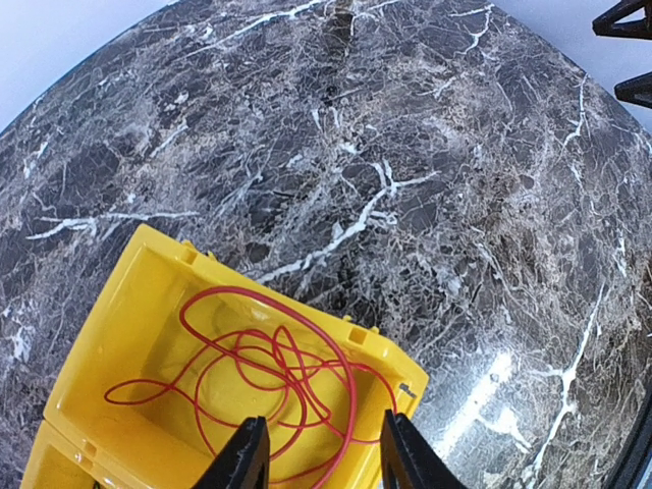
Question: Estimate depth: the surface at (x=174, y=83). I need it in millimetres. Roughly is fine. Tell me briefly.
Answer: 299mm from the camera.

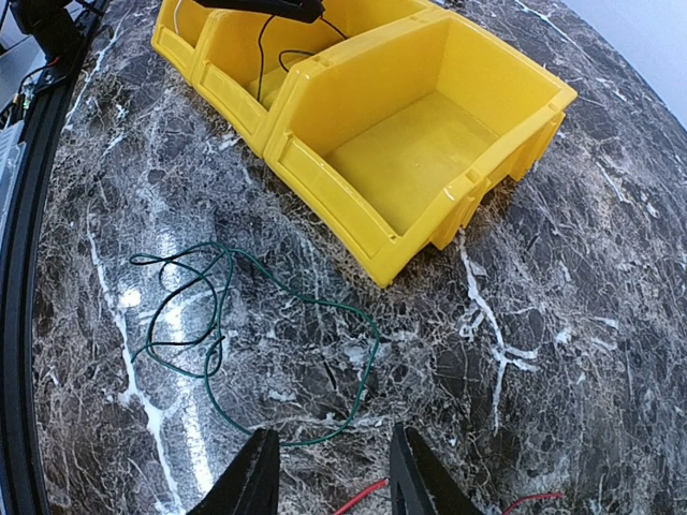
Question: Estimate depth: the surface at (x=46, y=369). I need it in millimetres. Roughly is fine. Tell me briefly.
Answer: 210mm from the camera.

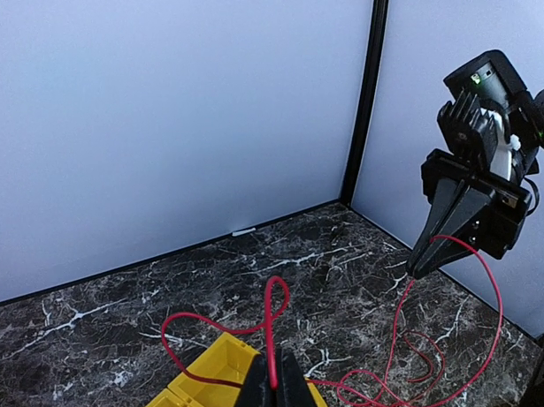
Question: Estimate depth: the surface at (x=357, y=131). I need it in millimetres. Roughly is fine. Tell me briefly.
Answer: 854mm from the camera.

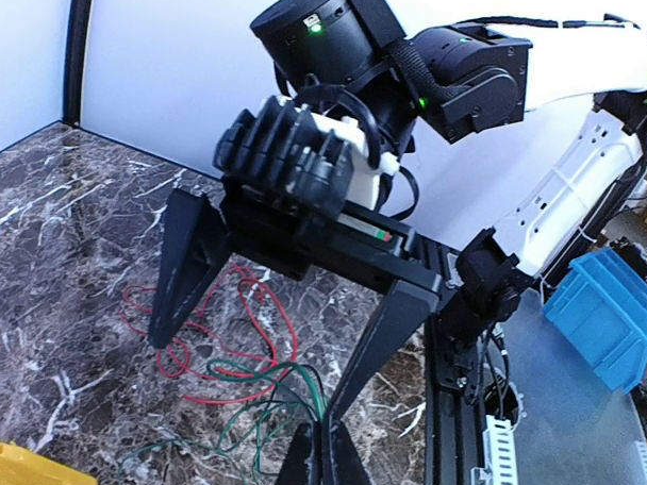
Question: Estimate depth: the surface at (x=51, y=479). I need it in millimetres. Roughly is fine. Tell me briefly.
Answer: 150mm from the camera.

